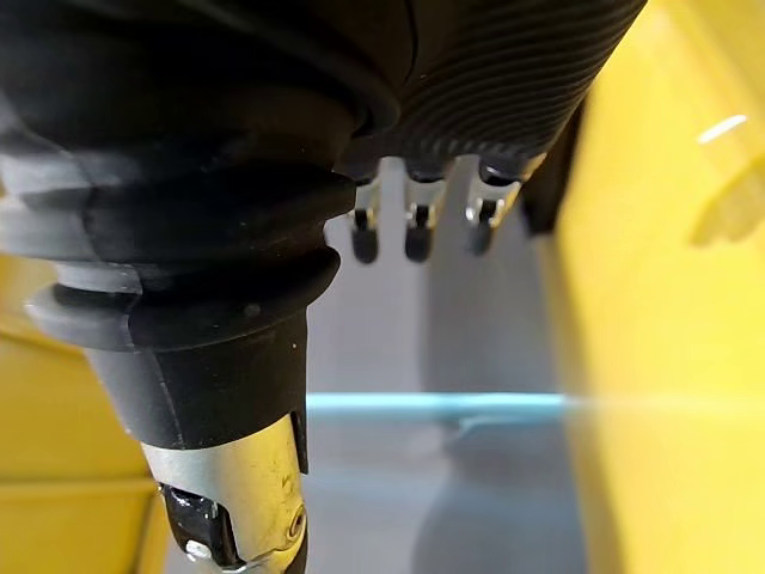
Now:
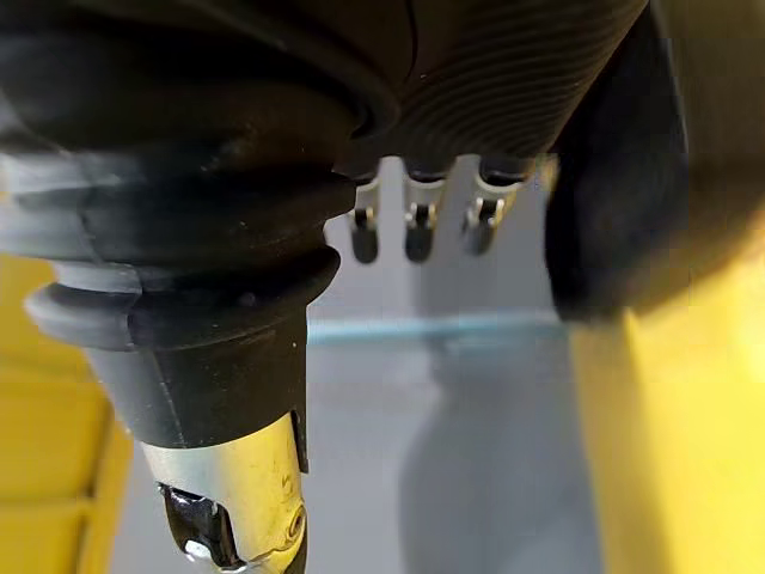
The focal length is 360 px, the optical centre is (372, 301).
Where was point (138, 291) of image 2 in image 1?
on the gripper
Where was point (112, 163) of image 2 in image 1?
on the gripper
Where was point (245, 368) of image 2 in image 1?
on the gripper
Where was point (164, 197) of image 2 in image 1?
on the gripper
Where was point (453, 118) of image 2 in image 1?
on the gripper
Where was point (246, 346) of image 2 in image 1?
on the gripper
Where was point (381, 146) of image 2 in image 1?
on the gripper
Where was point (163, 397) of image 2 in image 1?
on the gripper
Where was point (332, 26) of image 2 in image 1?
on the gripper
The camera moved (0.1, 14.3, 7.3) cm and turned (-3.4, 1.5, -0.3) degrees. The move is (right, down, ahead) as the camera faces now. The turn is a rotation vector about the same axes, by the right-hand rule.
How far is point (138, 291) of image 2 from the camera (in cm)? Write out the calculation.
In image 1: it moves with the camera, so can't triangulate
Depth ≈ 5.5 cm
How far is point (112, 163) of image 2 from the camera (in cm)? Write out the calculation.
In image 1: it moves with the camera, so can't triangulate
Depth ≈ 4.5 cm
